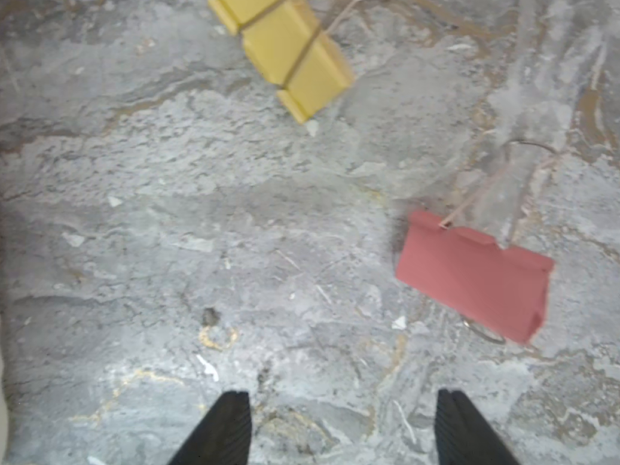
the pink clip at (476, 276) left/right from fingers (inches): 1.7 right
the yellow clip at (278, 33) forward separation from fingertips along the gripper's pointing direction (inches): 3.1
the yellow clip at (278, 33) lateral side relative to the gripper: left
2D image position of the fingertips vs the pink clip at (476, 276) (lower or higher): lower
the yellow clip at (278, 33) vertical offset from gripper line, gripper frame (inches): 2.7 up
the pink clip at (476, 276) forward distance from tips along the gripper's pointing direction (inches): 1.8
